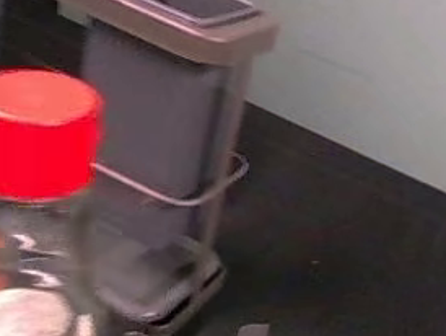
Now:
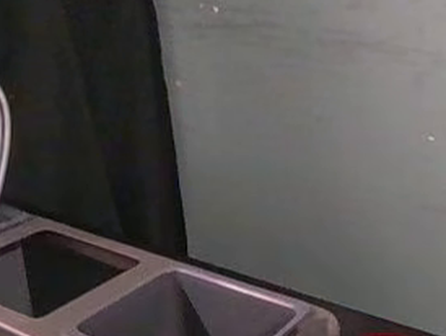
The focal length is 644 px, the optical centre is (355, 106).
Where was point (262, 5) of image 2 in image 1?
out of view
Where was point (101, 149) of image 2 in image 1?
out of view
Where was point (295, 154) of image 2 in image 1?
out of view
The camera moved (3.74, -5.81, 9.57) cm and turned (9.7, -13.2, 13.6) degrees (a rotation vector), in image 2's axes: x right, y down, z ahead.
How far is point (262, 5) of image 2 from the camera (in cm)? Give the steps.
Same point in image 1: out of view, so can't triangulate
Estimated depth ≈ 83.5 cm
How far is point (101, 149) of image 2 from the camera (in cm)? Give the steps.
Same point in image 1: out of view, so can't triangulate
Estimated depth ≈ 93.7 cm
